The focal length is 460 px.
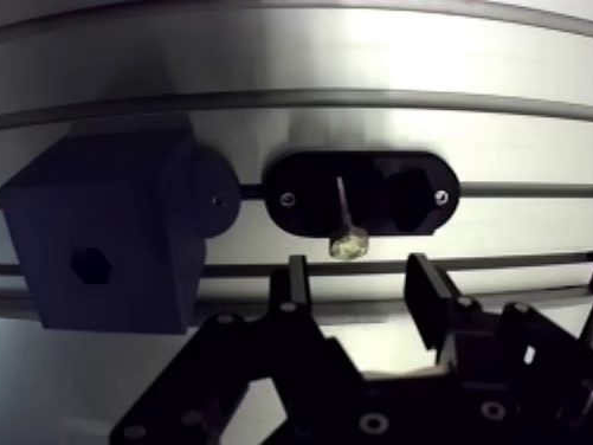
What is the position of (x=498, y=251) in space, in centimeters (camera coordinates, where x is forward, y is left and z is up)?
(26.2, -12.6, -1.8)

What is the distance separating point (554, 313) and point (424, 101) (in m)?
0.17

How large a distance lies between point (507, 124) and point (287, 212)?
13.0cm

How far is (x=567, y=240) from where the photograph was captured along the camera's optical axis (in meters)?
0.26

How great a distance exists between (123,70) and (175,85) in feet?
0.09

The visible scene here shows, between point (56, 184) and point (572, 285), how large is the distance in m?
0.32

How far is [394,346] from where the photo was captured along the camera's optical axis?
0.921 feet

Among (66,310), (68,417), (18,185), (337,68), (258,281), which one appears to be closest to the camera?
(18,185)

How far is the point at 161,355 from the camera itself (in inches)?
10.99

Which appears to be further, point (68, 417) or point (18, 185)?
point (68, 417)

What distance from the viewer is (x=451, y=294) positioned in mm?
146

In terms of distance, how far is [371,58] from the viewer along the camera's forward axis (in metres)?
0.21

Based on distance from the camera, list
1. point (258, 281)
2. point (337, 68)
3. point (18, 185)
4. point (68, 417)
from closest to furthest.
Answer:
point (18, 185)
point (337, 68)
point (258, 281)
point (68, 417)

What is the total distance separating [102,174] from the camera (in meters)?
0.17

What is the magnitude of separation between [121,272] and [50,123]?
4.09 inches

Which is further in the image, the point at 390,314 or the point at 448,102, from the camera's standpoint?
the point at 390,314

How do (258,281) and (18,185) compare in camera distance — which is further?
(258,281)

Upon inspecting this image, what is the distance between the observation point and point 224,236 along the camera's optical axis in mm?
250

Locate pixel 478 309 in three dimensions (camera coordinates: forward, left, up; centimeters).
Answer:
(13.3, -5.7, -2.7)

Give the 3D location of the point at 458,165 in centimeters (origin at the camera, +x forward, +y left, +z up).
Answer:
(23.5, -8.8, 3.1)

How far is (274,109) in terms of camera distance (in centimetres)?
21.9

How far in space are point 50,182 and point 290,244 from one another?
13.4 cm

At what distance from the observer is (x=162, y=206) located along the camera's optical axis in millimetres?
166
